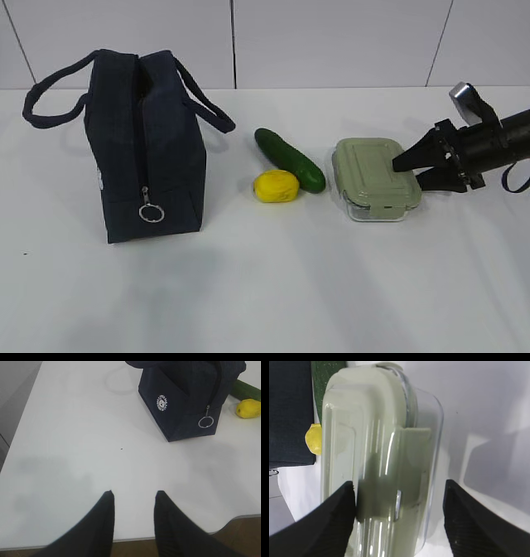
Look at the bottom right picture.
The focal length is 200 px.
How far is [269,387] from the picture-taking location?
13.03 inches

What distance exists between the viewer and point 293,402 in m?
0.354

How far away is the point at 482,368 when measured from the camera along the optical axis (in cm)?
12.0

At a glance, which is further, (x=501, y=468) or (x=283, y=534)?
(x=501, y=468)

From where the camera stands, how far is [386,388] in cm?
9.6

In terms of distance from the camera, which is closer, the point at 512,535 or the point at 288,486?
the point at 512,535

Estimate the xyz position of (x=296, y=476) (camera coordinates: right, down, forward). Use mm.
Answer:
(-275, 65, 533)

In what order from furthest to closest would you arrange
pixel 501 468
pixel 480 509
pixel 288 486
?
1. pixel 288 486
2. pixel 501 468
3. pixel 480 509

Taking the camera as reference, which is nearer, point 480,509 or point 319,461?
point 480,509

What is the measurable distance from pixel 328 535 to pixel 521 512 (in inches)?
3.87

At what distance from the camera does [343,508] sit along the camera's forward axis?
94mm

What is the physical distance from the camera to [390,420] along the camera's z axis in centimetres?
9.3

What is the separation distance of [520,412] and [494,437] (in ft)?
0.061

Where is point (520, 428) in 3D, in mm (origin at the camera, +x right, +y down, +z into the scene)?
(63, -12, 106)

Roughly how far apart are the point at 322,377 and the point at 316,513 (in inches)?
7.61

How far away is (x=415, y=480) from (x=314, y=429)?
0.661 feet

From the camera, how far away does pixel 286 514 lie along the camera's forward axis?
124.4cm

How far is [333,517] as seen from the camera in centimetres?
8.2

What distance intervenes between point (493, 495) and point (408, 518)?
54 mm

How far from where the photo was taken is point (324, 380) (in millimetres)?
230

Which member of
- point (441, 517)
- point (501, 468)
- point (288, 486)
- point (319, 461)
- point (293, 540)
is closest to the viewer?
point (293, 540)

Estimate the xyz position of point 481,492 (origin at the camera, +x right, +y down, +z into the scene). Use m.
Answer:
(0.051, 0.025, 0.126)

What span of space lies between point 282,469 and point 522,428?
0.770 metres
